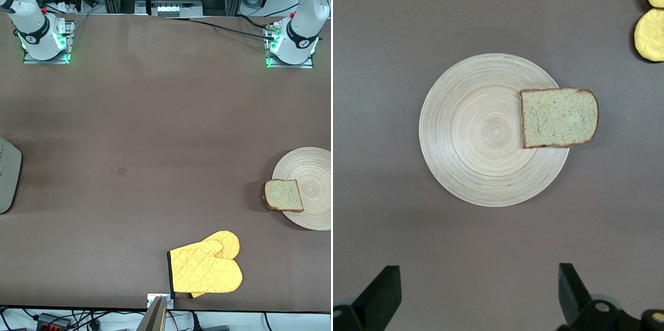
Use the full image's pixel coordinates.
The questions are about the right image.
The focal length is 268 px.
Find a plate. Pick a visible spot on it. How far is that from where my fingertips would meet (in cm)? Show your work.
Where the fingertips would meet: pixel (481, 269), depth ≈ 16.4 cm
Plate: pixel (482, 137), depth ≈ 55.8 cm
Forward = object depth − fingertip depth = 55.8 − 16.4 = 39.4 cm
Right of the fingertips ≈ -2.2 cm
Down from the fingertips ≈ -12.7 cm
Distance = √(forward² + right² + down²) = √(39.4² + (-2.2)² + (-12.7)²) = 41.5 cm
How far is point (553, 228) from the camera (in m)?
0.59
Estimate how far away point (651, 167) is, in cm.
56.0
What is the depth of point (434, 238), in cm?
60.5
